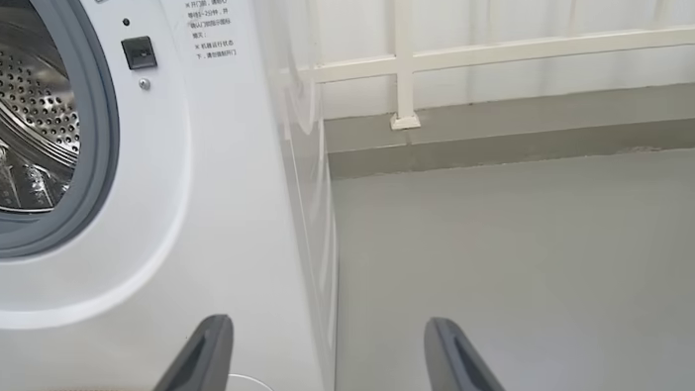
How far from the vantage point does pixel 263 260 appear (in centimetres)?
42.8

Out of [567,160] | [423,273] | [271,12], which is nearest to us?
[271,12]

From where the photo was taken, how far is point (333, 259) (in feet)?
2.45

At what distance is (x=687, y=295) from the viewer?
2.369 ft

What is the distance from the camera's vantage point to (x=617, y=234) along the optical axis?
2.894ft

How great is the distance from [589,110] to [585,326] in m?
0.71

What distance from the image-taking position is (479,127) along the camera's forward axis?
121.6 cm

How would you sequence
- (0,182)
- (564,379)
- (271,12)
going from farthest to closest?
(564,379)
(0,182)
(271,12)

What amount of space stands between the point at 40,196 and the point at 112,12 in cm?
23.0

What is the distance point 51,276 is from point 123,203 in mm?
126

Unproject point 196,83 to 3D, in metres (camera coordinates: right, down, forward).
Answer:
(-0.109, -0.080, 0.354)

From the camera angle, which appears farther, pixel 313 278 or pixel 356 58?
pixel 356 58

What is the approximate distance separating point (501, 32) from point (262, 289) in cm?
97.9

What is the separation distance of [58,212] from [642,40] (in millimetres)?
1214

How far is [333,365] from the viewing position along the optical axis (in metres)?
0.60

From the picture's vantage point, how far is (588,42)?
116.4cm

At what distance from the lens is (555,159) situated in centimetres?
117.4

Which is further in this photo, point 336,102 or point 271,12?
point 336,102

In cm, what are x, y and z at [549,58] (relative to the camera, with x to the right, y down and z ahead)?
(50.1, -33.7, 129.6)

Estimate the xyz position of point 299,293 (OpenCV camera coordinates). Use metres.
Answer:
(-0.045, 0.091, 0.446)

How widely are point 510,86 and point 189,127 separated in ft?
3.67

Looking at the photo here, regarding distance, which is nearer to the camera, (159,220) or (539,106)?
(159,220)

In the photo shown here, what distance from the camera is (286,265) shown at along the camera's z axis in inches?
16.95
